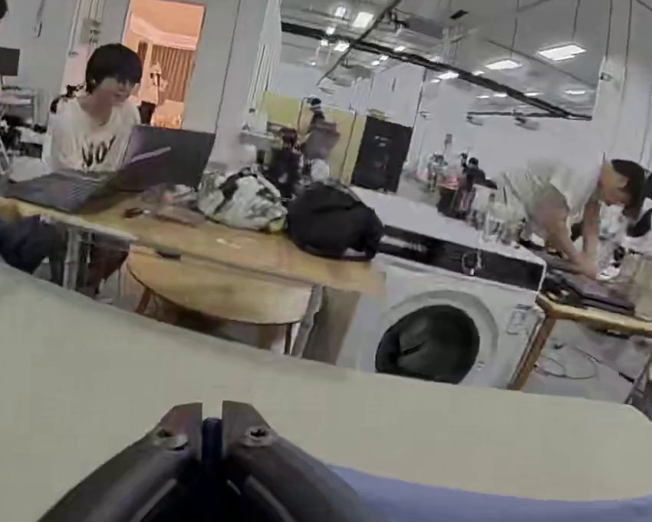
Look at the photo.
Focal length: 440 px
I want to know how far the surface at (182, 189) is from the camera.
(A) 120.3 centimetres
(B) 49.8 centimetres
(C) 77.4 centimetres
(A) 120.3 centimetres
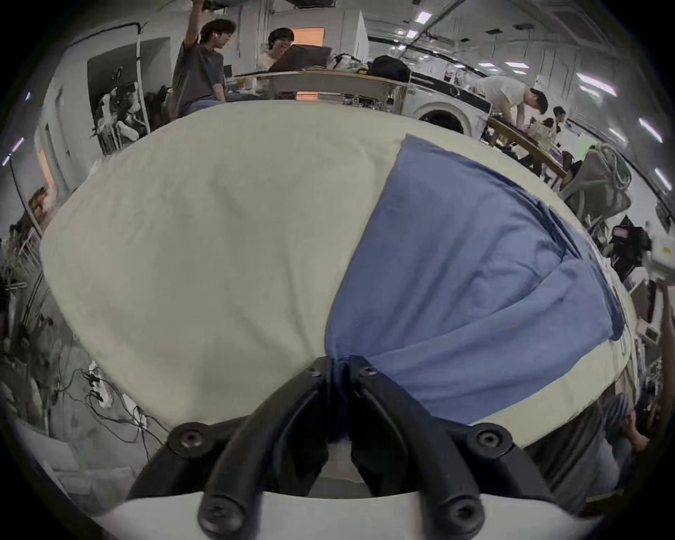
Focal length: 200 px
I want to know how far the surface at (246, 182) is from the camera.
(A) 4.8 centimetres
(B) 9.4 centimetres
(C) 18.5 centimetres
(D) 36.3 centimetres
(C) 18.5 centimetres
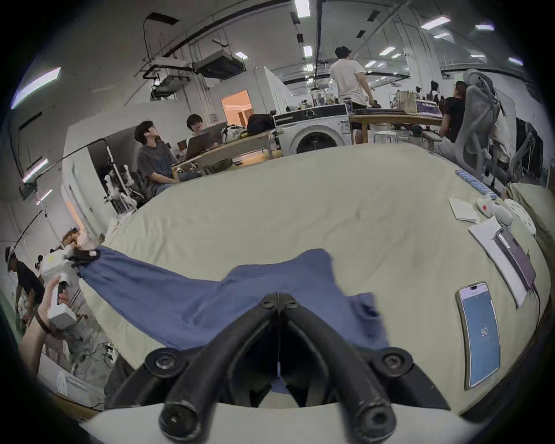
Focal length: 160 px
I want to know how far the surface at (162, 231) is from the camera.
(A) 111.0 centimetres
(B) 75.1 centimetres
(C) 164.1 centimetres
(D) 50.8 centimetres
(D) 50.8 centimetres
